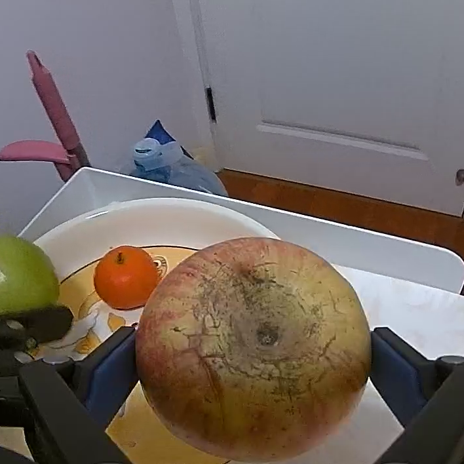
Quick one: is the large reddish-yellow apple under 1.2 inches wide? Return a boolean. False
